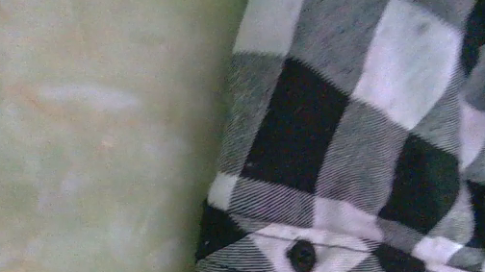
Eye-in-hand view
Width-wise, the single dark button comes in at 0.4 in.
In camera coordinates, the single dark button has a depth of 5.5 in.
